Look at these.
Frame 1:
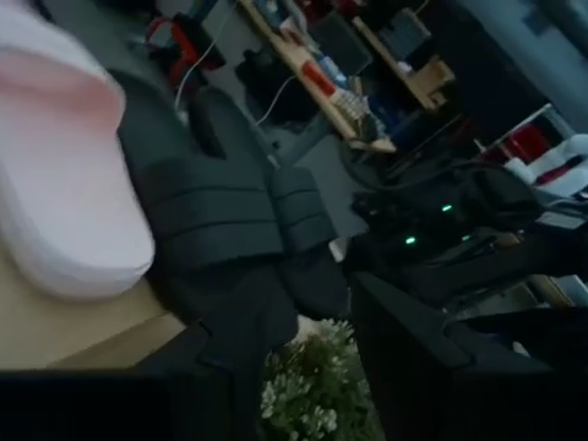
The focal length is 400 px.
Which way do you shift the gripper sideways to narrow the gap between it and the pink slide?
Left.
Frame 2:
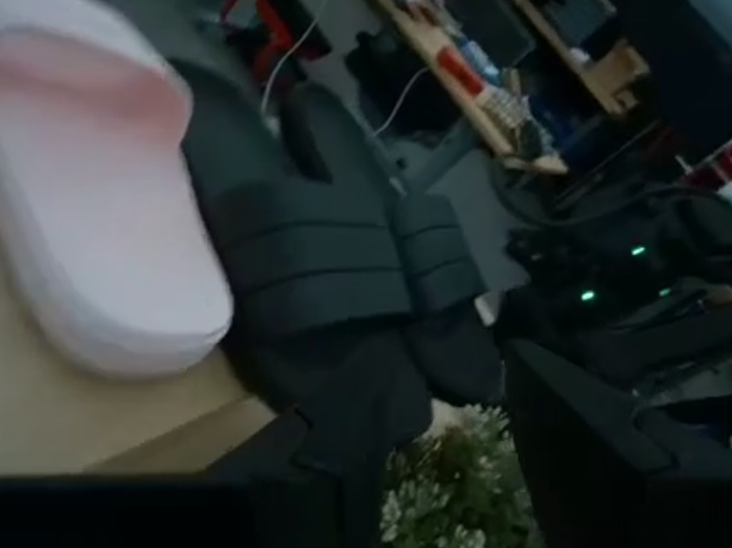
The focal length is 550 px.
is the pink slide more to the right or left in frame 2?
Left.
